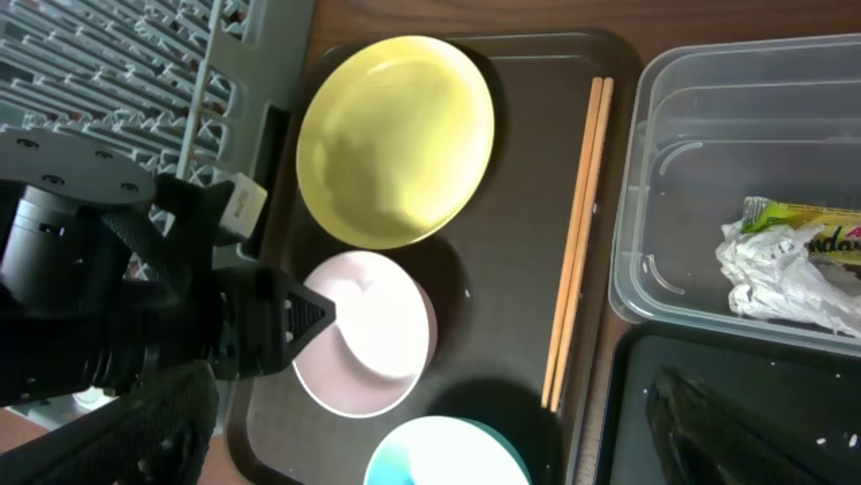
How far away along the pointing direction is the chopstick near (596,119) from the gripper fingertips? 25.4 cm.
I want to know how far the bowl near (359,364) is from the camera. 36.3 cm.
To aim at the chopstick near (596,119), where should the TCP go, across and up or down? 12.2 cm right / 2.0 cm up.
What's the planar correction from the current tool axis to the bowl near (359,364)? 5.7 cm left / 17.3 cm down.
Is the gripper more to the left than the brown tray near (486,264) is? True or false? True.
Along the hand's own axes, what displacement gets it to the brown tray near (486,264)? 4.4 cm right / 8.5 cm down / 22.6 cm forward.
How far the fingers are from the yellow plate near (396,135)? 31.8 cm.
